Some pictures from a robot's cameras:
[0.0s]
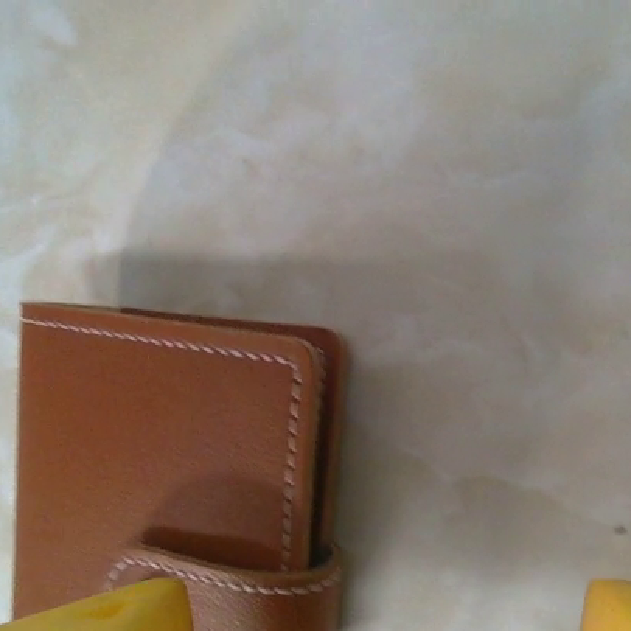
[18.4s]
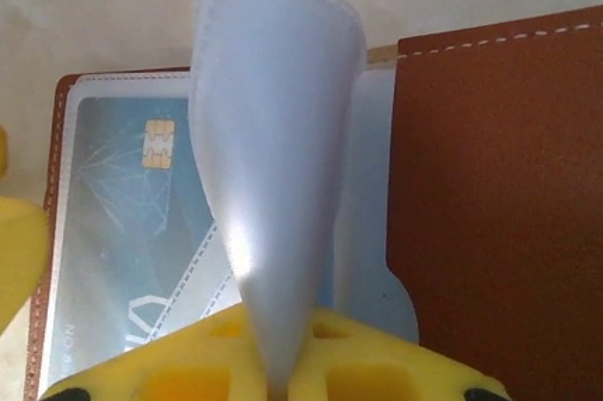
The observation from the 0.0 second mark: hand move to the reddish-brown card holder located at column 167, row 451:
Left by 0.041 m; up by 0.011 m; forward by 0.028 m
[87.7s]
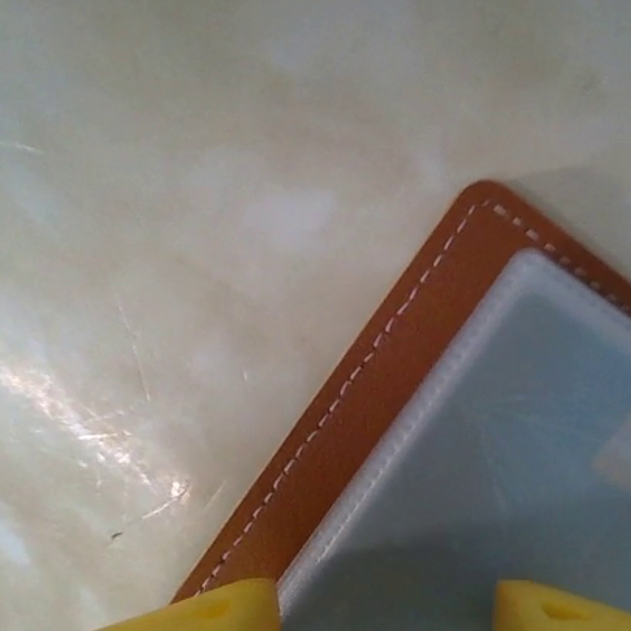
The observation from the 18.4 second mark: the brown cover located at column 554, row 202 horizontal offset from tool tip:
Right by 0.049 m
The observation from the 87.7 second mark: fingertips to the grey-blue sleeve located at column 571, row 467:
0.035 m
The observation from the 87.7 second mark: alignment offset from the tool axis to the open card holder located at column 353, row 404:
Left by 0.005 m; up by 0.026 m
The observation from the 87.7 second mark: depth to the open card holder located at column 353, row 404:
0.097 m
